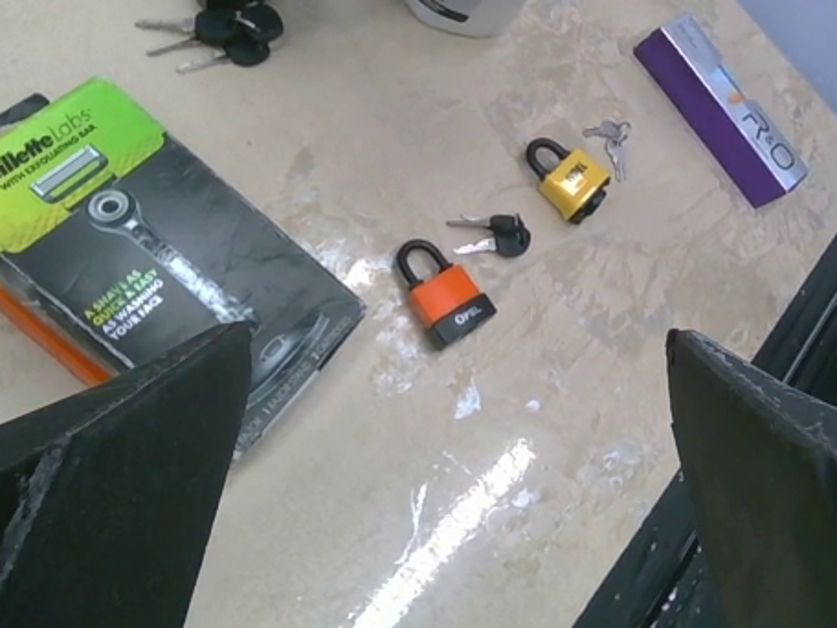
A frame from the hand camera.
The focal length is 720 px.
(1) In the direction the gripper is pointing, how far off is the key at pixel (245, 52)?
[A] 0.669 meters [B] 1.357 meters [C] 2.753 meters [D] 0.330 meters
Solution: [D]
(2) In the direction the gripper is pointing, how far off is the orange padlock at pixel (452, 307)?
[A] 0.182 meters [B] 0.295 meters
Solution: [A]
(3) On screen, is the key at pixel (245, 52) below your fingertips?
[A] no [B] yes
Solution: [A]
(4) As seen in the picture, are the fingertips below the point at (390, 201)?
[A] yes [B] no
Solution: [A]
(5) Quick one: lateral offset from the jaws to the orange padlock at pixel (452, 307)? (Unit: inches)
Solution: 0.7 inches to the left
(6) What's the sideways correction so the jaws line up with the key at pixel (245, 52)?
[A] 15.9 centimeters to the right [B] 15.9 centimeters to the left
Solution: [B]
